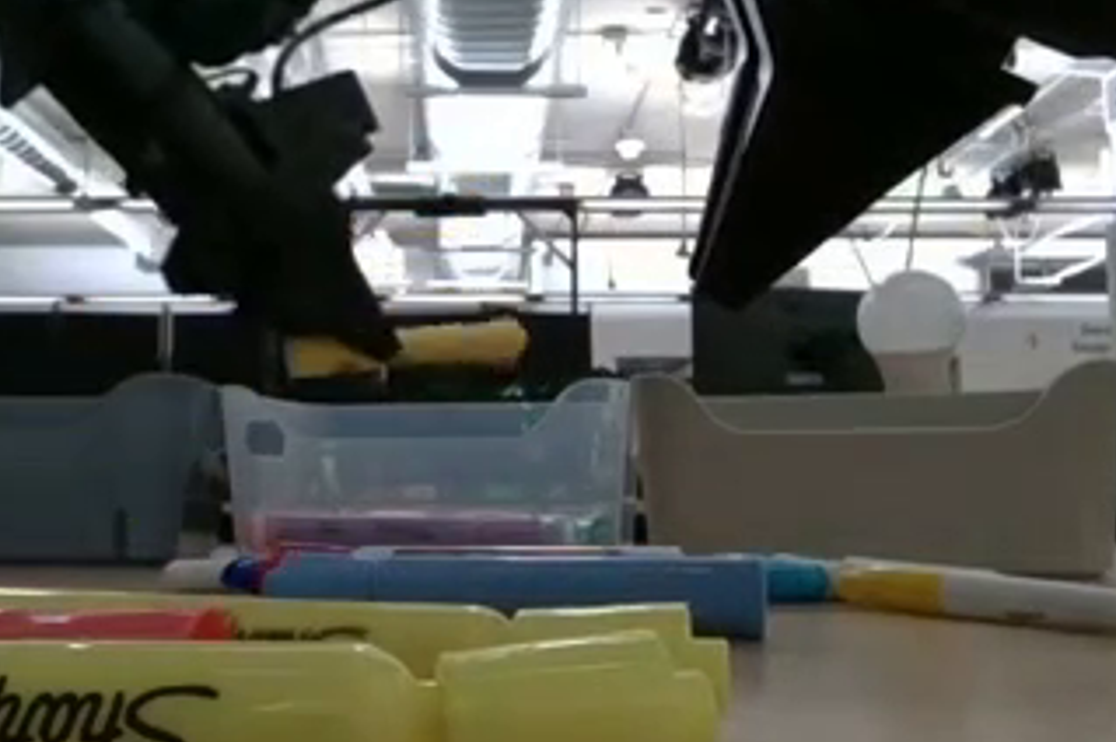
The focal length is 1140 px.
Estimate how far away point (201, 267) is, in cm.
58.5
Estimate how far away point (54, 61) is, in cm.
50.1
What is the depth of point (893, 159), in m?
0.233
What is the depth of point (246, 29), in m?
0.545
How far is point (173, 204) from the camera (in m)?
0.520
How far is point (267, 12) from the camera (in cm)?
55.0
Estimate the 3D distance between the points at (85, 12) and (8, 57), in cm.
3.8
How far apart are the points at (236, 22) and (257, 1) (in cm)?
1.5
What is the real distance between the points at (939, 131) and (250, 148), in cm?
35.4
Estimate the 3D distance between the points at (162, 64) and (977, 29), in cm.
38.5
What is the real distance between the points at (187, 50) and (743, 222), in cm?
37.5
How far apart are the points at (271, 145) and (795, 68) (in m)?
0.335
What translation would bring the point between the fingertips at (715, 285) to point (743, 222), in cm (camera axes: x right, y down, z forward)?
0.2, -1.2, -2.0
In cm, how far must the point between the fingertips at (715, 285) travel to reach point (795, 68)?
5.9
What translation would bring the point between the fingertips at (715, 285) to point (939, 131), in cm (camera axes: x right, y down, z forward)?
3.6, -2.8, -4.1
